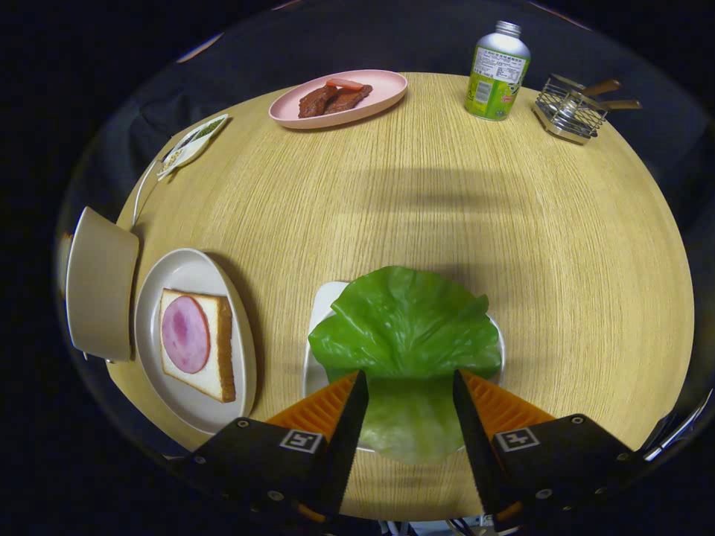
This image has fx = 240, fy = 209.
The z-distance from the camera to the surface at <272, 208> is 241 mm.
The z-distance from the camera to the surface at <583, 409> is 106 mm.
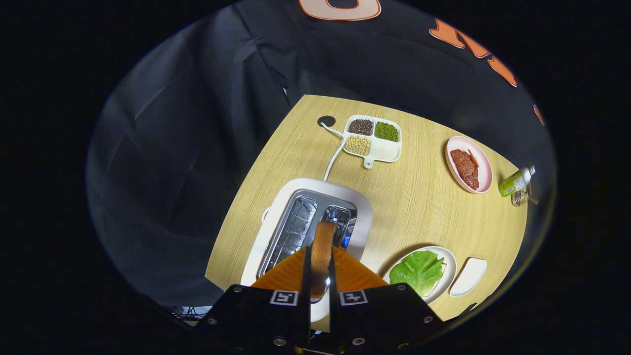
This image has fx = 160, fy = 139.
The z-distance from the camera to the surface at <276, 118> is 826 mm.
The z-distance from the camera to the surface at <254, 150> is 846 mm.
